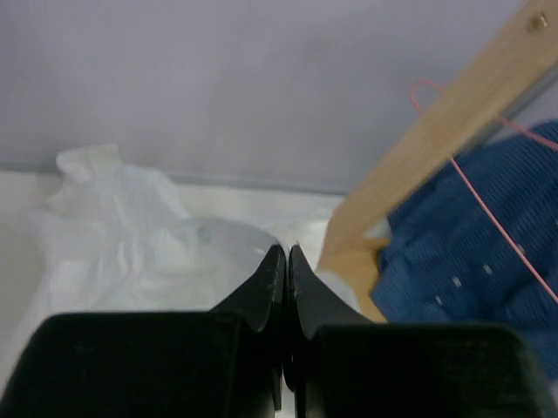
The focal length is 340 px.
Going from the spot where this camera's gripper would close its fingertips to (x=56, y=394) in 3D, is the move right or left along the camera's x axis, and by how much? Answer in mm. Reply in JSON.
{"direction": "left", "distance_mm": 21}

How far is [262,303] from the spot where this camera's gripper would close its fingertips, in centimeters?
6.5

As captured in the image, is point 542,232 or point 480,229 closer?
point 542,232

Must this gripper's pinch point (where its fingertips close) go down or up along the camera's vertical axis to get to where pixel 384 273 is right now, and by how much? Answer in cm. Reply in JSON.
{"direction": "down", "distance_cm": 12.7}

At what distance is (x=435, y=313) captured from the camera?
70.6 cm

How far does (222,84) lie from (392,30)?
31.6 centimetres

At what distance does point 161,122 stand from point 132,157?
0.111 m

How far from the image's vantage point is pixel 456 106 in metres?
0.292

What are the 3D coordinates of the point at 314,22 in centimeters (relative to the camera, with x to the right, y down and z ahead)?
(5.0, -30.5, 55.1)

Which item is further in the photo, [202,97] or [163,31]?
[202,97]

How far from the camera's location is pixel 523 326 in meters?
0.620

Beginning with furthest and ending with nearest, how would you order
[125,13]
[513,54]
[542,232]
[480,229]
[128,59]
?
[480,229]
[542,232]
[128,59]
[125,13]
[513,54]

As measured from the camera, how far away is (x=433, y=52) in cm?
66.2

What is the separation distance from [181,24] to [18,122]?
0.328 meters

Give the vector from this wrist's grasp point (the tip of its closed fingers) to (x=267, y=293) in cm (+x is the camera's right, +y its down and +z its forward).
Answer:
(-0.5, 0.3, -5.7)

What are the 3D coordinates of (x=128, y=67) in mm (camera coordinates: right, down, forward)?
(-246, -226, 536)

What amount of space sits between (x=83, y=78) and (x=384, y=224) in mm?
706

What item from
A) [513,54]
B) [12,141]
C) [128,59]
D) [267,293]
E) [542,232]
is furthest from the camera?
[542,232]

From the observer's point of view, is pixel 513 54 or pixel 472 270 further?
pixel 472 270

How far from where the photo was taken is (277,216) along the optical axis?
78.4 cm

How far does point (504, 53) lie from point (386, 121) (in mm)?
552

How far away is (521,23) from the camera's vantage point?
248mm

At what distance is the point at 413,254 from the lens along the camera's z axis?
2.709 ft

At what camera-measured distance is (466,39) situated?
65.3 cm

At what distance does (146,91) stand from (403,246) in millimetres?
649

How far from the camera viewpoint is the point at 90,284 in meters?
0.496

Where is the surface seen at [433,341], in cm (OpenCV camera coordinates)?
(1.4, 1.3, 3.2)
